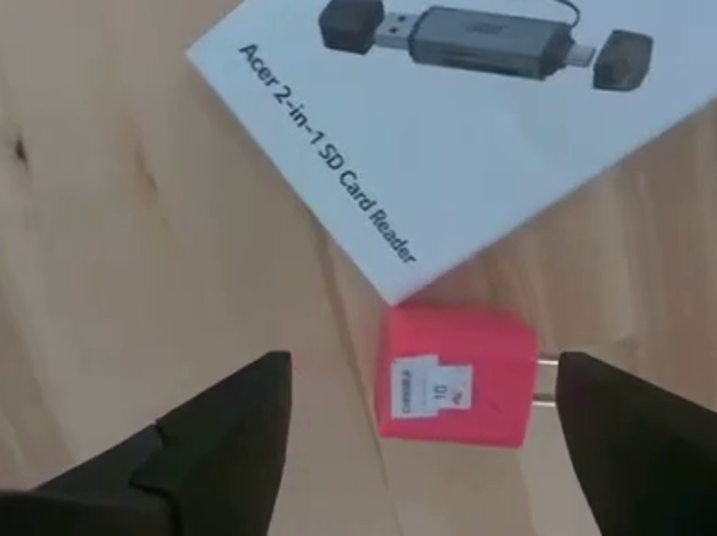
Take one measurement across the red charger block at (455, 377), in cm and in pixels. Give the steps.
Real span ≈ 3.5 cm
Edge pixels: (450, 442), (461, 310)
Apparent span = √((461 − 450)² + (442 − 310)²) = 132 px
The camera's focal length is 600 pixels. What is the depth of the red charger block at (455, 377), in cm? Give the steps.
Distance from the camera = focal length × real span ÷ apparent span = 600 × 3.5 ÷ 132 = 15.9 cm
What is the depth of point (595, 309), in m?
0.184
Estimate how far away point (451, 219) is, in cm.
15.2
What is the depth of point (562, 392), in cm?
10.5
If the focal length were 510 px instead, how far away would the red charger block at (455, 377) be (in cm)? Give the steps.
Distance from the camera = focal length × real span ÷ apparent span = 510 × 3.5 ÷ 132 = 13.5 cm
